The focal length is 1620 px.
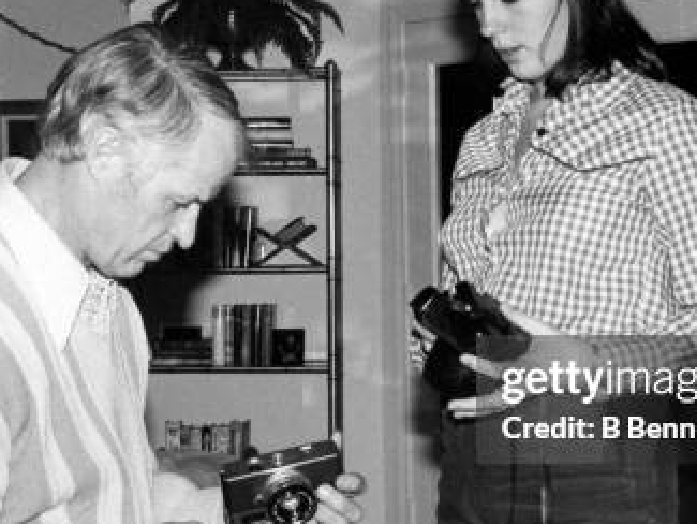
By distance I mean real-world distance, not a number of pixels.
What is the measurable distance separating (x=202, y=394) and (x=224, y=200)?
2.18ft

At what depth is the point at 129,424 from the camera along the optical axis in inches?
69.1

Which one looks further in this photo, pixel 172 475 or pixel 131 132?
pixel 172 475

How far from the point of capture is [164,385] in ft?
18.1

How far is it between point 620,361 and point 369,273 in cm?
380

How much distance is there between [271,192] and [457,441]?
3.77 metres

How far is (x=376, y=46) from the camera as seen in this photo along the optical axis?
5.53 meters

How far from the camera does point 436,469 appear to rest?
5430 mm

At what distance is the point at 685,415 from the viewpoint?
1871mm

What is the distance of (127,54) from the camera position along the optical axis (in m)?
1.62

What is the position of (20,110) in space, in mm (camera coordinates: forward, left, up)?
(7961, 1608, 741)

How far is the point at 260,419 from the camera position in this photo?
217 inches

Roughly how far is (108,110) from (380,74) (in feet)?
13.1

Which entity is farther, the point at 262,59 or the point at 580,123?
the point at 262,59

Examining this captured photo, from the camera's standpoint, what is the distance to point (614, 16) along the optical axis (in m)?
1.89

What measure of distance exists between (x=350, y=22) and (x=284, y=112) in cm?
38

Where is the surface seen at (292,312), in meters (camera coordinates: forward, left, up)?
(5.54, 0.19, -0.17)

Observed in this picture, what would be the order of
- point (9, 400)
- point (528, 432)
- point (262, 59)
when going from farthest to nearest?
point (262, 59), point (528, 432), point (9, 400)

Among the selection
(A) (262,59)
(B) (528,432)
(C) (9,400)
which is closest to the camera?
(C) (9,400)

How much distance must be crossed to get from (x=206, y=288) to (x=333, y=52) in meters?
0.91

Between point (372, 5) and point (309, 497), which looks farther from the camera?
point (372, 5)

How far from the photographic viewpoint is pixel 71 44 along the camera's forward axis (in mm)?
7941

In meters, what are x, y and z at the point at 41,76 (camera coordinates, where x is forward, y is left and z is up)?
(7.98, 1.51, 0.91)
